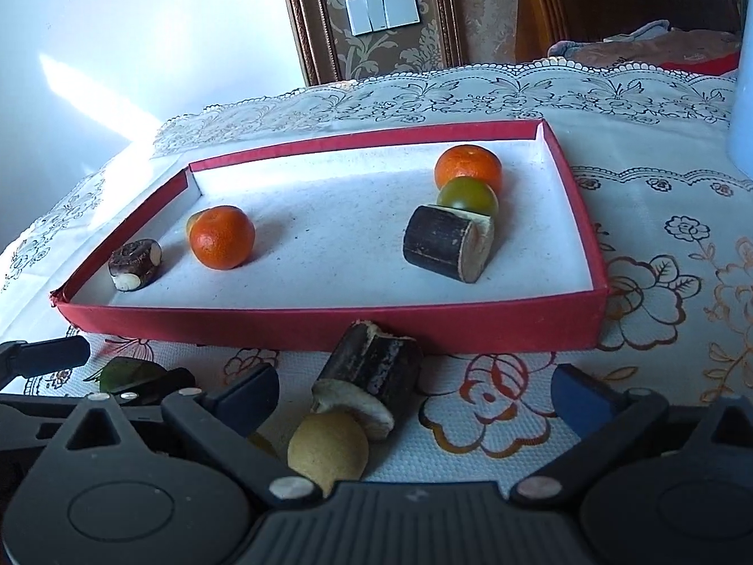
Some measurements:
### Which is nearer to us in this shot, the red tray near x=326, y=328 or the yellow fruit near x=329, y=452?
That's the yellow fruit.

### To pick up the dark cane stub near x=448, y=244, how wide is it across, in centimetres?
About 4.4 cm across.

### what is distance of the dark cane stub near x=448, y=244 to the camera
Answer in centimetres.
The depth is 19.2 cm.

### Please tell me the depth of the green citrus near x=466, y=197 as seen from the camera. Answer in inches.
Estimated at 8.8 in.

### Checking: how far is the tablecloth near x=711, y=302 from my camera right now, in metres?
About 0.169 m.

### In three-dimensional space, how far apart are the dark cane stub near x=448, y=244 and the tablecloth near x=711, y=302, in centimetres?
Looks like 13.5 cm.

